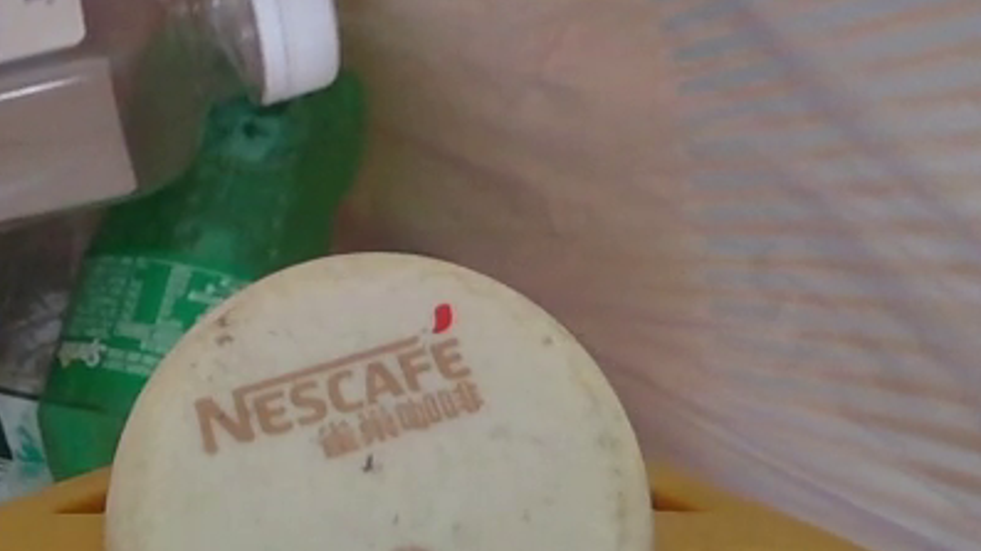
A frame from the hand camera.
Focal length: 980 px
### Depth reading at the cream-capped bottle near x=379, y=515? Measure in m. Reply in plain English.
The cream-capped bottle near x=379, y=515 lies at roughly 0.054 m from the camera.

